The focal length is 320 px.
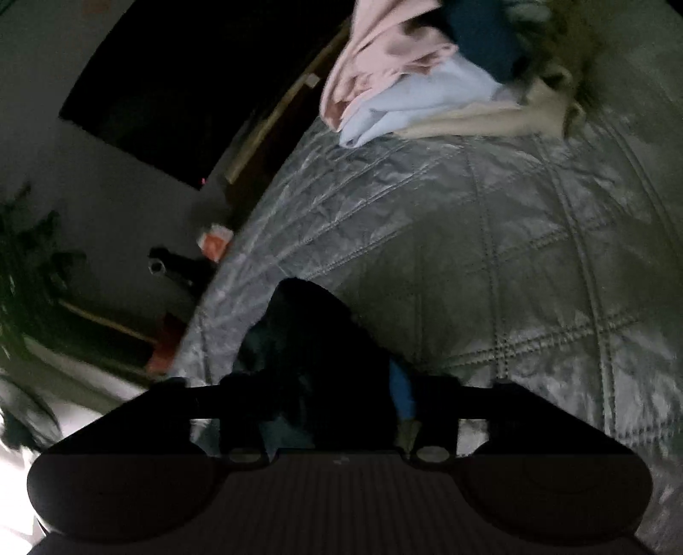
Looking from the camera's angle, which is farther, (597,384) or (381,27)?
(381,27)

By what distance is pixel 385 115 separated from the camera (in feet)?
0.66

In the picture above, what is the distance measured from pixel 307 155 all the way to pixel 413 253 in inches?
11.60

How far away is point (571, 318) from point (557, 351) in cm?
1.6

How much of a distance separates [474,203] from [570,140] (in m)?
0.07

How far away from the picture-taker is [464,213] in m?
0.18

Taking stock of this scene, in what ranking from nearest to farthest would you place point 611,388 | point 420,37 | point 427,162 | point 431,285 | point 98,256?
1. point 611,388
2. point 420,37
3. point 431,285
4. point 427,162
5. point 98,256

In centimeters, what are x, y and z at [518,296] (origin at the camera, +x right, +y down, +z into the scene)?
(8.3, 0.3, 13.8)

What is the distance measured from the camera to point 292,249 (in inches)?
13.16

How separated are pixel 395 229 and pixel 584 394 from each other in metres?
0.17

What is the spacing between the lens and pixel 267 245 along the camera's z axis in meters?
0.39

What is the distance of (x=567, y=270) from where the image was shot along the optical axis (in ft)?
0.40

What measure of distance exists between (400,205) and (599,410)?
0.623ft

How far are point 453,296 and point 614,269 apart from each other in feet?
0.29

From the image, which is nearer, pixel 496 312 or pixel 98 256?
pixel 496 312

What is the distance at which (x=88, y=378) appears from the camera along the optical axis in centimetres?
80.6

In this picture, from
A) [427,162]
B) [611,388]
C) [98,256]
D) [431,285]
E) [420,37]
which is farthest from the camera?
[98,256]

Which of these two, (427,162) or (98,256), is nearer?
(427,162)

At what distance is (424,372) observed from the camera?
161mm

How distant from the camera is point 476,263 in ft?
0.54

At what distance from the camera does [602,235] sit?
0.11 m

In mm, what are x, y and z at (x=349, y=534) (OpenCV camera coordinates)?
(1, 36, 37)

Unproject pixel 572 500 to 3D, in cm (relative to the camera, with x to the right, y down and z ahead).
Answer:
(4.0, 3.7, 3.6)
